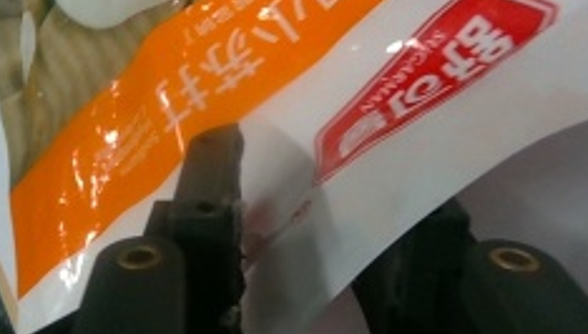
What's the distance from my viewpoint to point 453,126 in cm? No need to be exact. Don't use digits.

Ten centimetres.

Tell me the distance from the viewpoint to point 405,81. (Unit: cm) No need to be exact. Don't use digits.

Eleven centimetres.

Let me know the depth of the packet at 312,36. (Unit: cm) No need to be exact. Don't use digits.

Twelve centimetres.

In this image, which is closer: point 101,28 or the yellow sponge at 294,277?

Not found.

